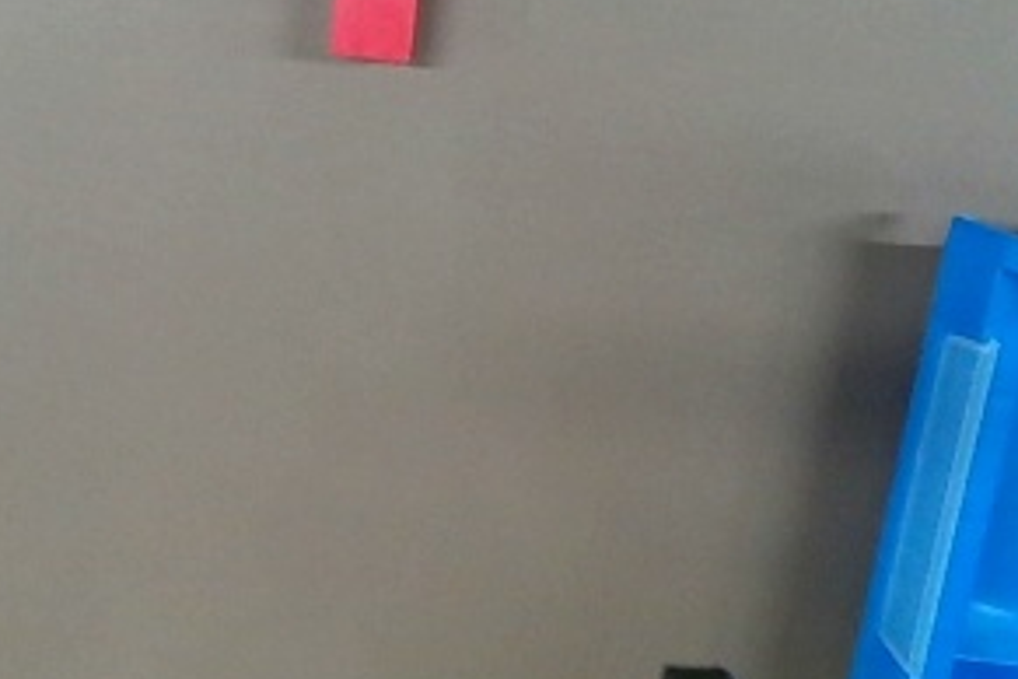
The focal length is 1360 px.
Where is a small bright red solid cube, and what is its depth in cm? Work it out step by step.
Location: (379, 12)
Edge pixels: (334, 15), (418, 23)
Size in the image = √((418 − 334)² + (23 − 15)²) = 84 px
True size ≈ 3.6 cm
Distance = focal length × true size / size in the image = 1360 × 3.6 / 84 = 58.3 cm
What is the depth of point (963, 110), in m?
0.587
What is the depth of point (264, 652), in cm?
65.1
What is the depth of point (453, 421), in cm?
62.4
